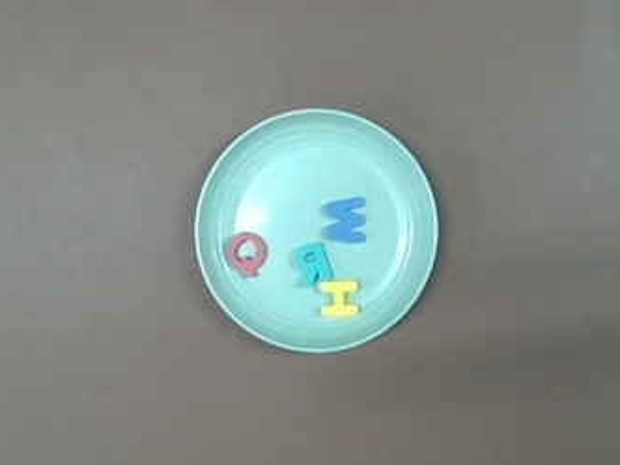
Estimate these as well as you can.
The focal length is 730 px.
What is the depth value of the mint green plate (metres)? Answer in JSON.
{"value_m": 0.611}
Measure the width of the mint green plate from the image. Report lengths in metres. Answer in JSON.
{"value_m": 0.200}
